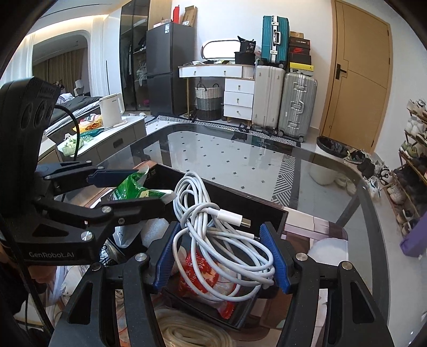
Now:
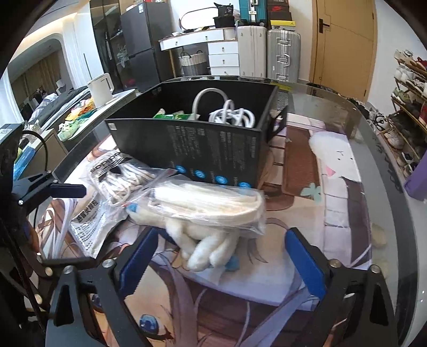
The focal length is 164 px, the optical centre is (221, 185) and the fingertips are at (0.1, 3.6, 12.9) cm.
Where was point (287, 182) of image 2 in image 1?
[267, 315]
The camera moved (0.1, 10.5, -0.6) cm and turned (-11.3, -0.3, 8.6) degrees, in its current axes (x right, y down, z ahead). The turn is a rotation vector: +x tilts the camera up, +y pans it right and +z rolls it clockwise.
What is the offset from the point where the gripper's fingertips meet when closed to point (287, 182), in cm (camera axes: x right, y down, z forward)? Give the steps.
Match in image 1: (267, 315)
Lens distortion: too large to triangulate
Depth ≈ 16.0 cm
Right of the camera ≈ 6.8 cm
Down from the camera ≈ -0.2 cm
From the fingertips = (right, down, depth) - fingertips = (6.8, -0.2, 16.0) - (0.1, 3.6, 12.9) = (6.7, -3.8, 3.1) cm
If I closed now, would that point be between the fingertips? no
